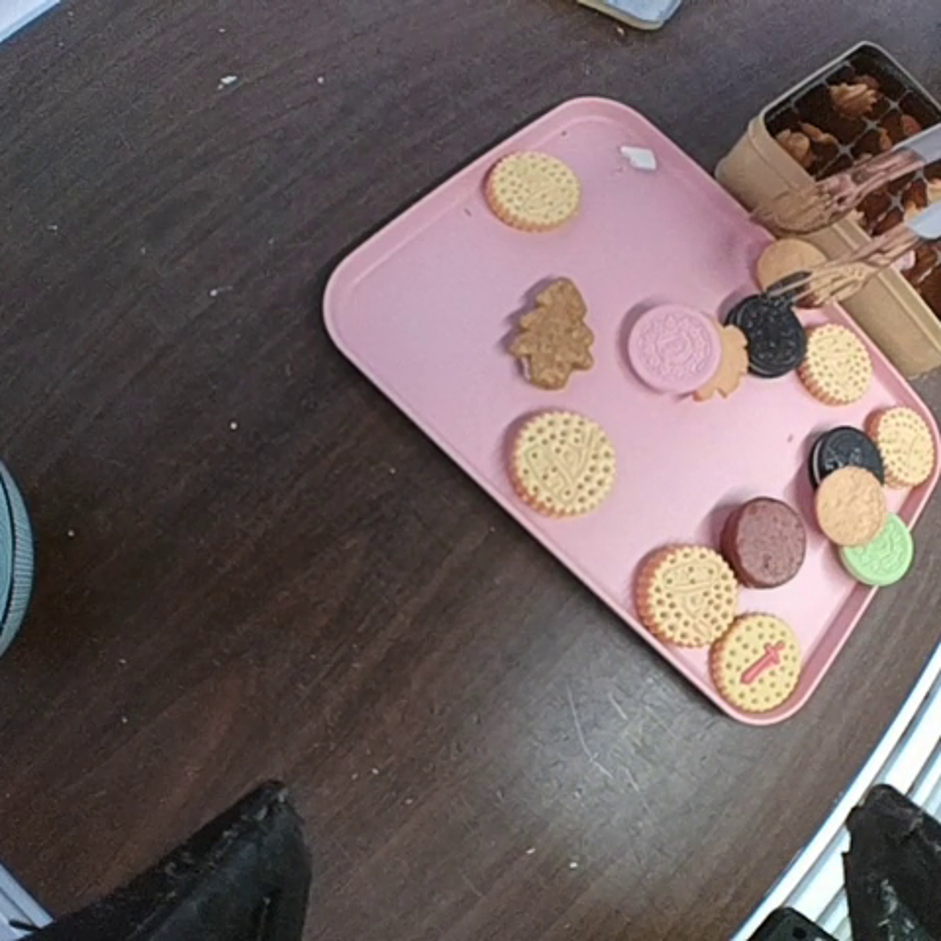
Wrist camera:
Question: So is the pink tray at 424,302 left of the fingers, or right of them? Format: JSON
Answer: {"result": "left"}

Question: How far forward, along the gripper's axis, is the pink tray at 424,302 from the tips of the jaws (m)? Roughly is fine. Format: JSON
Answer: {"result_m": 0.24}

